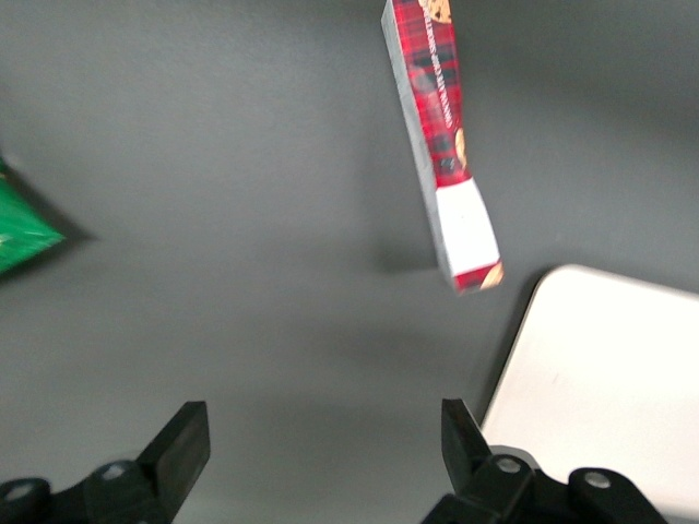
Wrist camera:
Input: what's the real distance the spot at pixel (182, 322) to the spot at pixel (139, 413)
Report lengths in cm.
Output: 11.4
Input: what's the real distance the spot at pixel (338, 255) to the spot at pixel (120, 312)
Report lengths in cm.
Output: 21.1
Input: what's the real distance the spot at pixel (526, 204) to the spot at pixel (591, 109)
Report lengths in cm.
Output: 9.5
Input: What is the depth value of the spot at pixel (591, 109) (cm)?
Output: 36.4
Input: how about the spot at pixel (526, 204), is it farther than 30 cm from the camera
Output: yes
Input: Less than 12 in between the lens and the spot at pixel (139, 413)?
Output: no
